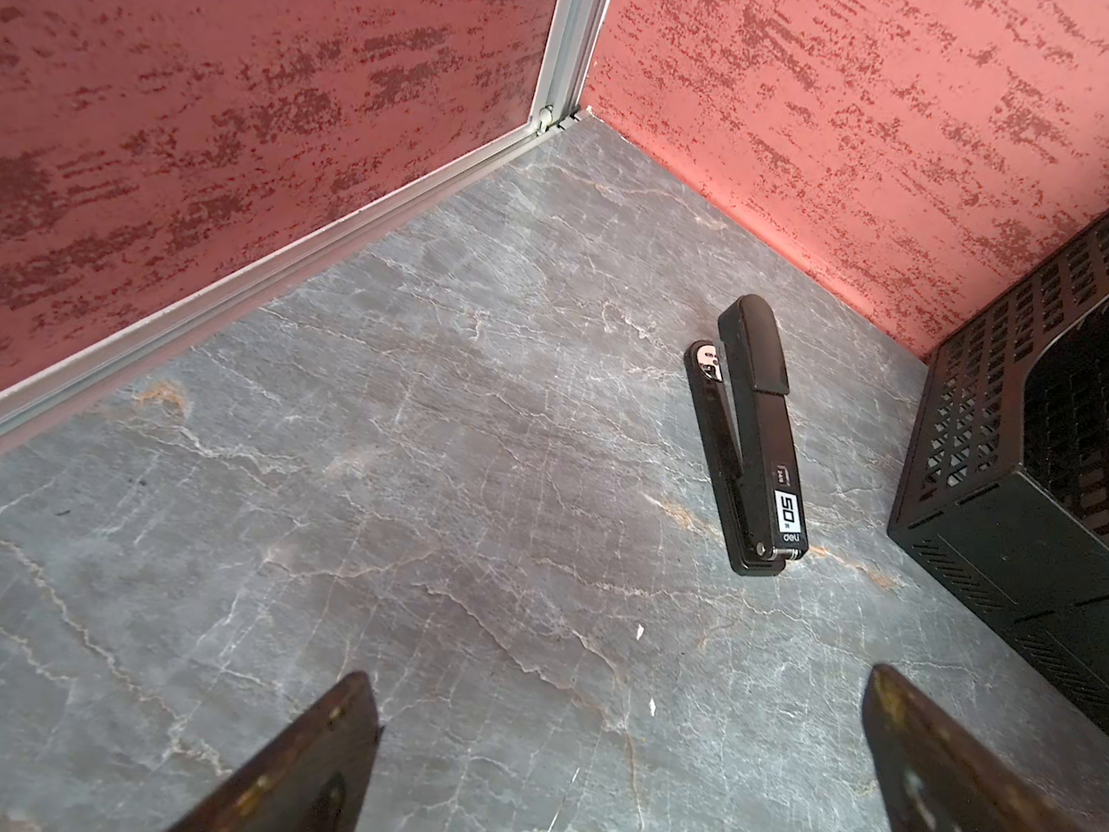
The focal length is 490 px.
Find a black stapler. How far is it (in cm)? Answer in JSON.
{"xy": [758, 435], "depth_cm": 26.4}
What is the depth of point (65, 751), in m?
0.144
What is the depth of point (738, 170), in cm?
47.7
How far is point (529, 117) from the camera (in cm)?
49.7
